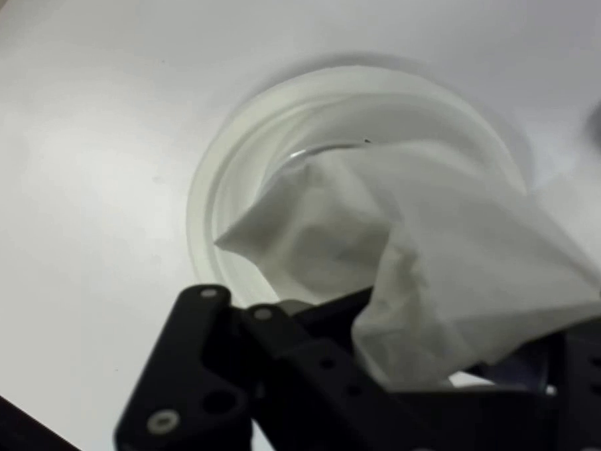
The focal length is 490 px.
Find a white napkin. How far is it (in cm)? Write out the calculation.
Position in the image: (391, 216)
Opposite edges: (303, 162), (520, 345)
Span in the image = √((520 - 303)² + (345 - 162)²) = 284 px
True span ≈ 7.7 cm
Depth = focal length × true span / span in the image = 490 × 7.7 / 284 = 13.3 cm
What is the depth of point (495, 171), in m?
0.209
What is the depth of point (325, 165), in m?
0.146
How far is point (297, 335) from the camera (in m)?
0.106
